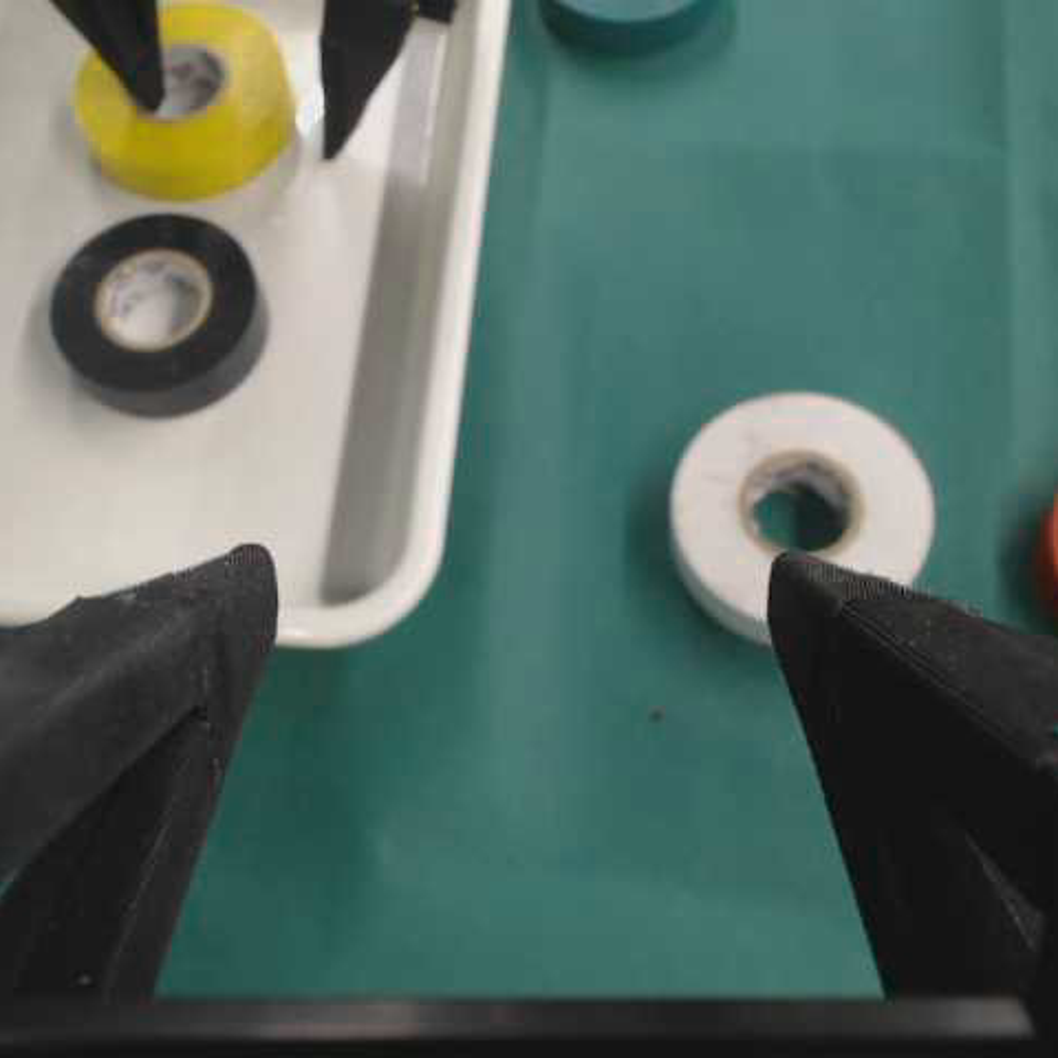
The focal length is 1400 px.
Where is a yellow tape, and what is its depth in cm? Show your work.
Location: (241, 122)
Edges: (97, 164), (281, 47)
Size in the image = sqrt((281 - 97)^2 + (164 - 47)^2) = 218 px
Actual size: about 7.7 cm
Depth = focal length * actual size / size in the image = 1400 * 7.7 / 218 = 49.4 cm
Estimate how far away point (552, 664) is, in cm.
42.5
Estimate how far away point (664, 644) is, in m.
0.426
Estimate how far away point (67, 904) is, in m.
0.129
